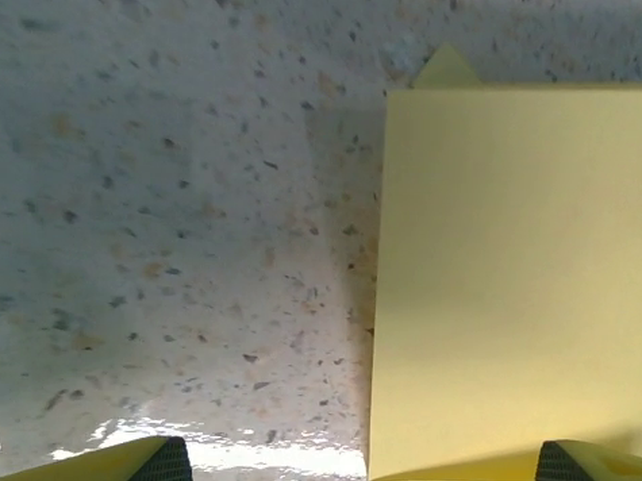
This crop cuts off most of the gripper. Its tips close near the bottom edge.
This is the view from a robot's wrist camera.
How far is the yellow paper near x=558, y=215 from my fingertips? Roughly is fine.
67 mm
